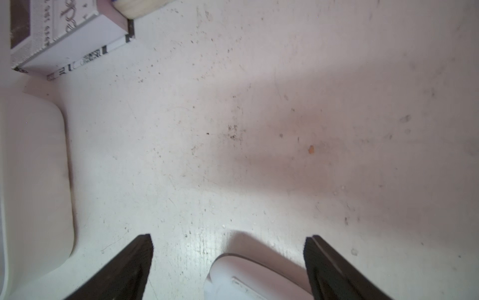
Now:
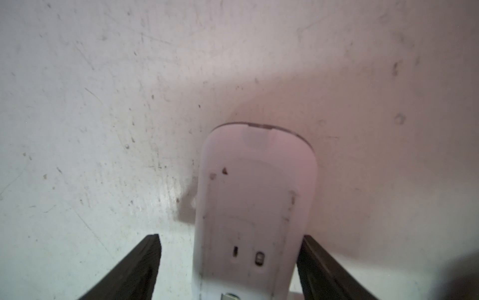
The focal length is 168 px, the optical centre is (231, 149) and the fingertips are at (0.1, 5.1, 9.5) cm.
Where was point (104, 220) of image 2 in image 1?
[162, 282]
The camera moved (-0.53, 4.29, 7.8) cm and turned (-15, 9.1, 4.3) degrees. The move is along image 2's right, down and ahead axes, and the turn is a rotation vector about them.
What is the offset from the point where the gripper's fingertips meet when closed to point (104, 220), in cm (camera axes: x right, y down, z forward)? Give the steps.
Same point in image 1: (162, 282)
Lens distortion: small
Without the rotation = (162, 282) rotated by (15, -9.1, -4.3) degrees = (150, 233)
Disparity in x = 150 - 104 = 46 px
Pixels from centre = 150 - 231 = -81 px
Depth = (focal length × move right - pixels from centre × move ahead) / disparity = (168 × (-0.53) - (-81) × 7.8) / 46 = (-89.04 - (-631.8)) / 46 = 542.76 / 46 = 11.8 cm
Right of the camera ≈ -8.9 cm
Down from the camera ≈ 4.7 cm
From the fingertips = (right, down, depth) - fingertips = (-8.9, 4.7, 11.8) - (0.1, 5.1, 9.5) = (-9.0, -0.4, 2.3) cm
Between the fingers? no
